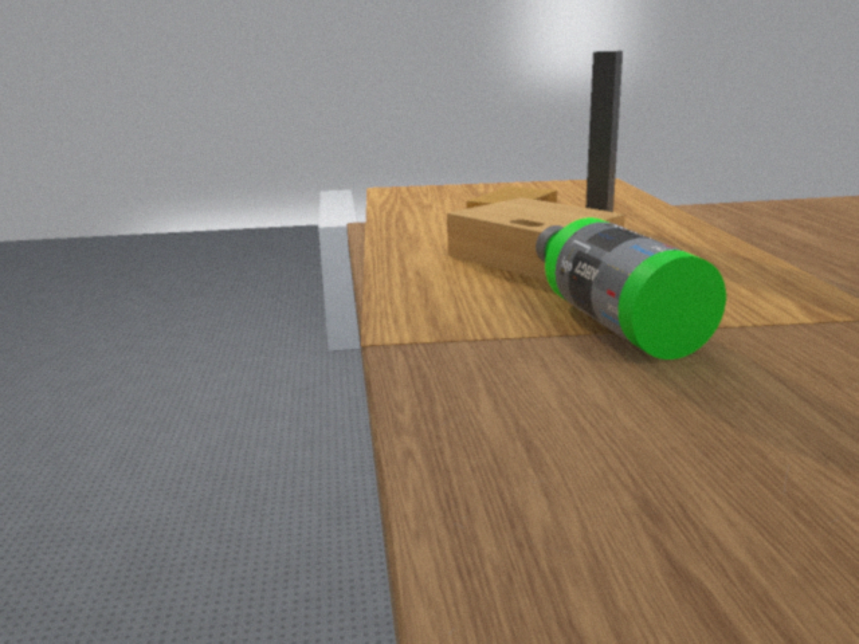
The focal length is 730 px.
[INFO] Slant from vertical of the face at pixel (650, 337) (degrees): 0 deg
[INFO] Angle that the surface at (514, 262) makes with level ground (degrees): 90 deg
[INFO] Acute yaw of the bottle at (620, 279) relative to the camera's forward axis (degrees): 16 deg
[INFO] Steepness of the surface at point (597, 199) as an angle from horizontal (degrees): 90 deg
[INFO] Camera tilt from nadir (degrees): 70 deg
